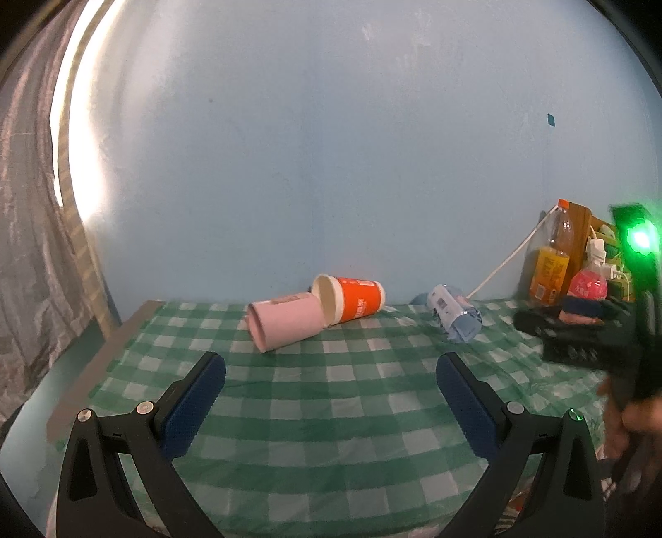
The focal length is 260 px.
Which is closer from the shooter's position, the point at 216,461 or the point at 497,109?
the point at 216,461

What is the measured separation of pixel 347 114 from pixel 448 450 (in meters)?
0.50

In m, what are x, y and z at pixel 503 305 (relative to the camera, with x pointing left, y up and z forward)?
(-0.416, -0.063, 0.503)

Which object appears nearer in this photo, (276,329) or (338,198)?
(276,329)

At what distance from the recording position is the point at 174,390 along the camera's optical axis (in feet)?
0.24

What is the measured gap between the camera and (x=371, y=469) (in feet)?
0.64

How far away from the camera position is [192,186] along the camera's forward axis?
1.307 feet

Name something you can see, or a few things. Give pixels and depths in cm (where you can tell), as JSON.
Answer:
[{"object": "clear blue printed cup", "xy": [455, 316]}, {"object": "pink cup", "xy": [285, 324], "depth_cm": 34.4}, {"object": "green checked tablecloth", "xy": [331, 418], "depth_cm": 25.7}]

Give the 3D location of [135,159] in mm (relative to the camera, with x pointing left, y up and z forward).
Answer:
(388, 239, 357)

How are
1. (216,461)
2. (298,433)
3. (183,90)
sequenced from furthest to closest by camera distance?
(183,90) > (298,433) > (216,461)

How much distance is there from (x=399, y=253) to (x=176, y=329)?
1.439 feet

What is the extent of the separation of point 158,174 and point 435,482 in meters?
0.62

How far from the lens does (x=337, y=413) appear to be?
264 mm

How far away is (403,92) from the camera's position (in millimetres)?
356

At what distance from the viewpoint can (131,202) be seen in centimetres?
39.1

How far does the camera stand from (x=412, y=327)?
432 mm

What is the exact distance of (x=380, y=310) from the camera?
45.9 cm

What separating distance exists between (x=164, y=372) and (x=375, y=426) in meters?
0.29
